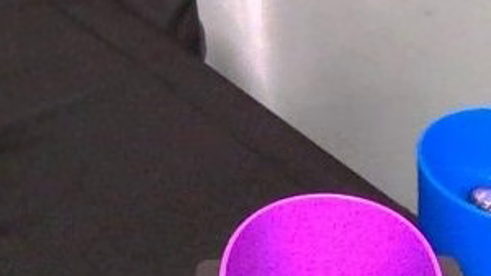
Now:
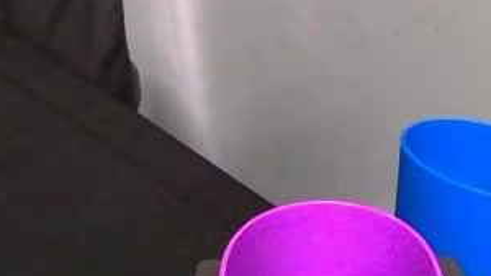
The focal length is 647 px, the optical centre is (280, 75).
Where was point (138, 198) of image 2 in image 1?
[208, 146]
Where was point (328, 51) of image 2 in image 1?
[396, 15]
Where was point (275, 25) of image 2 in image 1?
out of view
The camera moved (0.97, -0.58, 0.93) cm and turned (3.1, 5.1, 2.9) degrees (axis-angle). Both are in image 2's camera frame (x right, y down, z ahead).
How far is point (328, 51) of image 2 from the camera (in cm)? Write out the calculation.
In image 1: (396, 15)
Lens distortion: small
With the camera's turn undone = (396, 15) rotated by (-3.1, -5.1, -2.9) degrees = (335, 46)
Disparity in x = 335 - 328 = 7 px, too small to triangulate
Estimated depth ≈ 79.7 cm
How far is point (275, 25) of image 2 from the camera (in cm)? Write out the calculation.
In image 1: out of view, so can't triangulate
Estimated depth ≈ 86.3 cm
